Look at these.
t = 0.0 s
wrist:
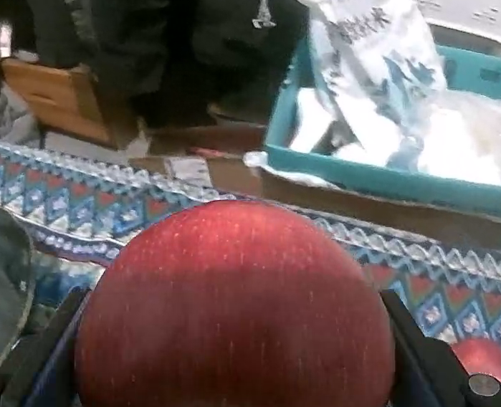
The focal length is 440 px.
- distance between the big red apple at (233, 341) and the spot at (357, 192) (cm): 46
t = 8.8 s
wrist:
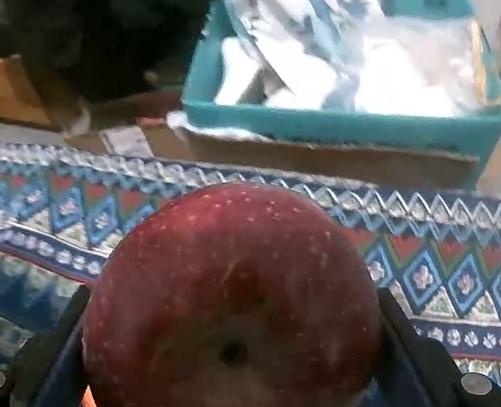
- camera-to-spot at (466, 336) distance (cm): 28
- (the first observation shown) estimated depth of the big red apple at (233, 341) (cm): 7
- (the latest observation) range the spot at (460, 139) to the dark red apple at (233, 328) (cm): 42
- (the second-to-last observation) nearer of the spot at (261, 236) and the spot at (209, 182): spot at (261, 236)
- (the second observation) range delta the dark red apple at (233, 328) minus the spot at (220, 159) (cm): -42
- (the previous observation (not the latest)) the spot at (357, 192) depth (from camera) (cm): 51
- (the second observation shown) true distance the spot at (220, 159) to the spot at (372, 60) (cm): 21
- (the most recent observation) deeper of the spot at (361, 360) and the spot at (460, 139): spot at (460, 139)
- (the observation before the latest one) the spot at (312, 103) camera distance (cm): 60
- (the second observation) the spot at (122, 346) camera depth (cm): 8
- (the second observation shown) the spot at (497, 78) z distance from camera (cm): 42
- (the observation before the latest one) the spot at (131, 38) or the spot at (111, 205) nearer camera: spot at (111, 205)
